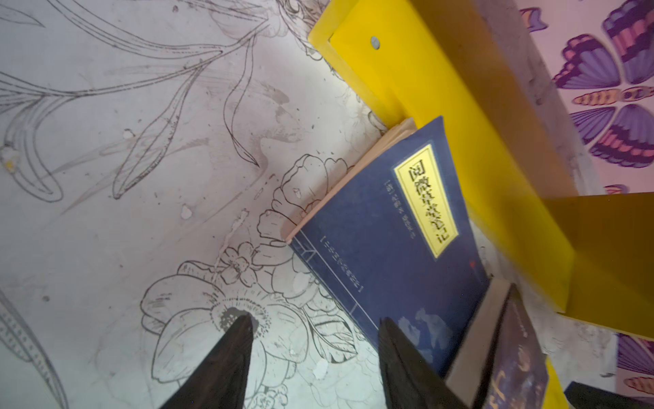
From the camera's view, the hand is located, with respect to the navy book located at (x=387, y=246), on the left.
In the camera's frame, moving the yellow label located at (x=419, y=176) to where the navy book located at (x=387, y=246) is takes 2.3 cm to the left, 4.9 cm down and 0.3 cm forward.
